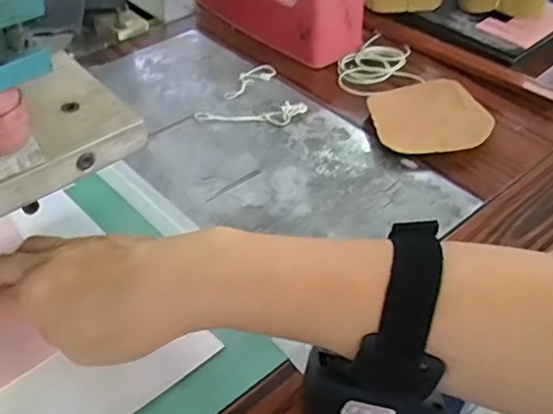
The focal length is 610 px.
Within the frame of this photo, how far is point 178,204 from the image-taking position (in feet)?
1.442

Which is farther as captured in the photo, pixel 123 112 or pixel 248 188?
pixel 248 188

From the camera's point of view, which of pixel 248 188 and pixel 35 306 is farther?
pixel 248 188

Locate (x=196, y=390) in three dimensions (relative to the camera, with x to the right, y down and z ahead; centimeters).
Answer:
(-4.4, 10.1, 33.0)

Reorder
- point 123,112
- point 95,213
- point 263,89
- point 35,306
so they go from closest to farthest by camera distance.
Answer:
point 35,306, point 123,112, point 95,213, point 263,89

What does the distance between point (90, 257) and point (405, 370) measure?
0.520 feet

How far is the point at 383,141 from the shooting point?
0.487 meters

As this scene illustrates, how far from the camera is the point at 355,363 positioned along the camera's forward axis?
0.276 metres

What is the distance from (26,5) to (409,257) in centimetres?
19.8

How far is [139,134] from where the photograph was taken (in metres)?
0.338

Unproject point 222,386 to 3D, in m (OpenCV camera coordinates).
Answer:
(-0.030, 0.099, 0.331)

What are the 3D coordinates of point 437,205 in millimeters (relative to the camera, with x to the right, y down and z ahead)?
(117, -1, 449)

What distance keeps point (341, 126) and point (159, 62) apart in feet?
0.634

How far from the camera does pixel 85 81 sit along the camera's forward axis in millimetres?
357

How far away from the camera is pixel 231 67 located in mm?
571

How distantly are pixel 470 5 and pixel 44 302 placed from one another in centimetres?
50.4

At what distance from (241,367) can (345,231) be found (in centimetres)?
13.0

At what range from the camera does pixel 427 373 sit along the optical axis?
0.264 meters

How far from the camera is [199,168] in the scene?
1.535 feet

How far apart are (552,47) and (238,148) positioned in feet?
1.164

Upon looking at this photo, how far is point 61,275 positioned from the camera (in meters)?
0.288

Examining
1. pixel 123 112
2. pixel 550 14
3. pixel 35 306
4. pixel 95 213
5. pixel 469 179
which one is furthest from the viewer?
pixel 550 14

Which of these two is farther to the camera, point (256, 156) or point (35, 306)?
point (256, 156)
